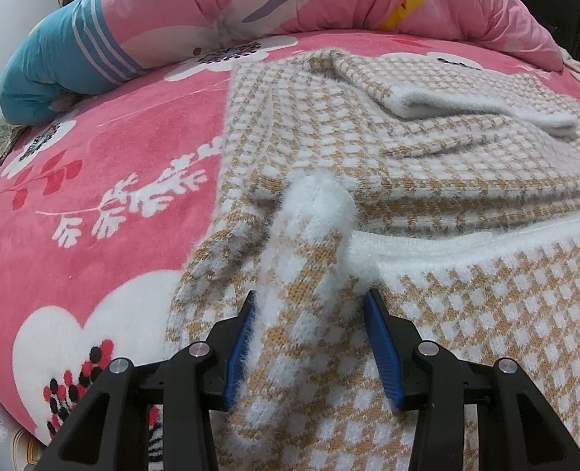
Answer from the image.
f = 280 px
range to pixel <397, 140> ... 6 inches
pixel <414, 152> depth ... 6 inches
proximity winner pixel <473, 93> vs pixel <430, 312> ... pixel <430, 312>
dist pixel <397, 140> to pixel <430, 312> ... 4 inches
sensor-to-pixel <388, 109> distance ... 7 inches
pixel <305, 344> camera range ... 3 inches
